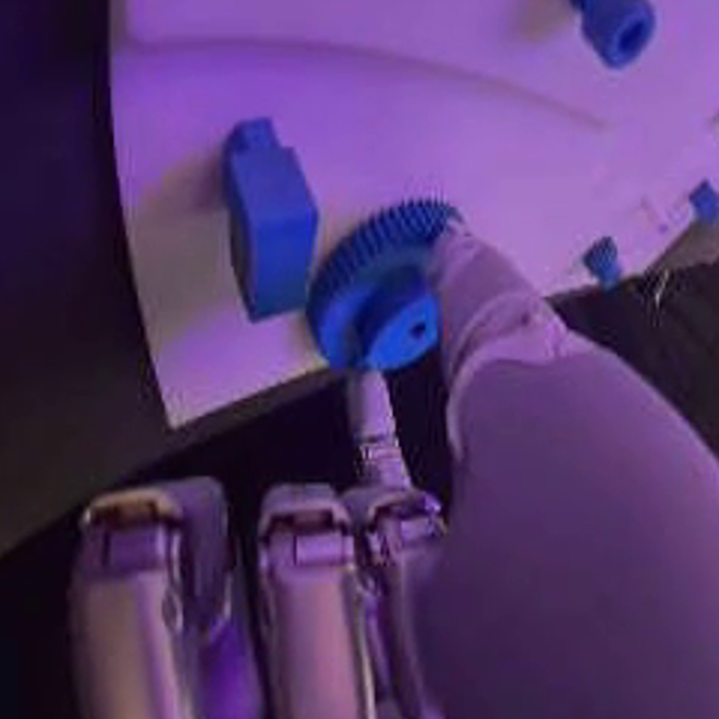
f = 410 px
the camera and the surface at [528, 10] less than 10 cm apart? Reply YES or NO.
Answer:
YES
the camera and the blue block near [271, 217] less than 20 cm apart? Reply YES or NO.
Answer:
YES
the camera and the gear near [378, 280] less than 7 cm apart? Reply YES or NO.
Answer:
NO
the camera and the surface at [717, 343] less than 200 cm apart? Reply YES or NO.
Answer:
YES
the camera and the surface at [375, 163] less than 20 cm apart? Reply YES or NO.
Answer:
YES
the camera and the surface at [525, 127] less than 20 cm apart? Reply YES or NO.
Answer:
YES
